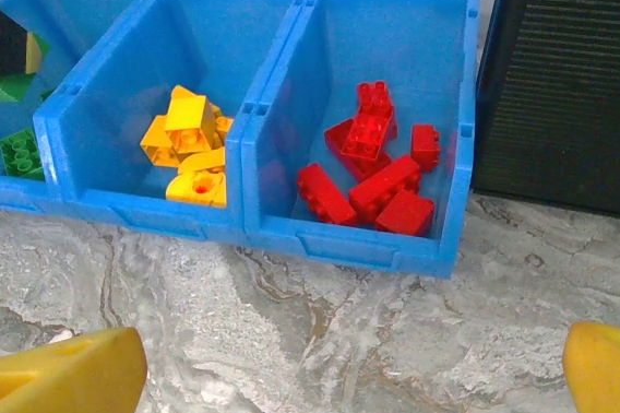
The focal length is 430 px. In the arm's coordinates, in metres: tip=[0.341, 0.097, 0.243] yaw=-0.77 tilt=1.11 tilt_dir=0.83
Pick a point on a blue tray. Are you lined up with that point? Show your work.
Blue tray: pixel (279, 52)
Spot straight below the gripper: below the picture
Gap right in the picture ~ -0.061 m
Gap up in the picture ~ 0.263 m
Picture right, in the arm's axes = (cos(yaw), sin(yaw)) = (cos(-0.77), sin(-0.77)) = (0.718, -0.696)
Picture up, in the arm's axes = (-sin(yaw), cos(yaw)) = (0.696, 0.718)
Move = gap right * picture right + gap up * picture up = -0.061 * (0.718, -0.696) + 0.263 * (0.696, 0.718) = (0.139, 0.231) m
Goal = tip + move = (0.341, 0.097) + (0.139, 0.231) = (0.480, 0.328) m
Distance to move = sqrt(0.139**2 + 0.231**2) = 0.270 m
Lined up (within 0.02 m)? 0.270 >= 0.02, so no
